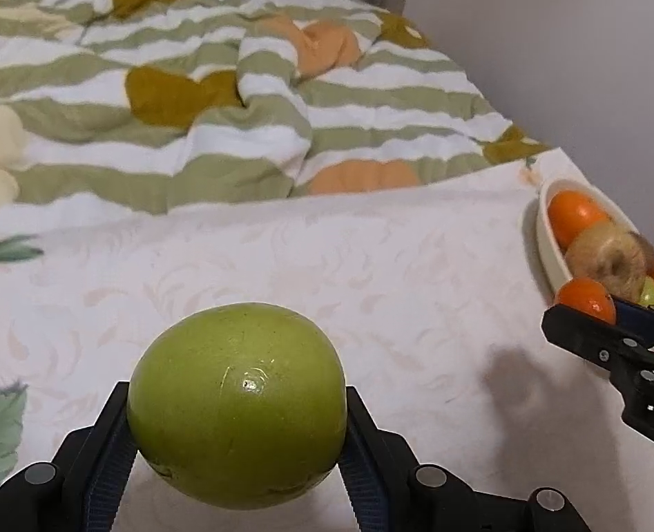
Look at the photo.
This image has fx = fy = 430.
the mandarin at 586,299/point 253,197 farther from lens ... Point 253,197
green apple pixel ... 237,405
more distant of point 242,467 / point 587,417 ... Point 587,417
